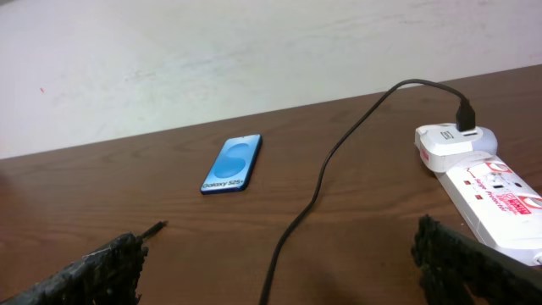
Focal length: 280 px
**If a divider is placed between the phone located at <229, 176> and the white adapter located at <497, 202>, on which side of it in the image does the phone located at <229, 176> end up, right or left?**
Left

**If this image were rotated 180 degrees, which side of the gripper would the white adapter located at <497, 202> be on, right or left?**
Left

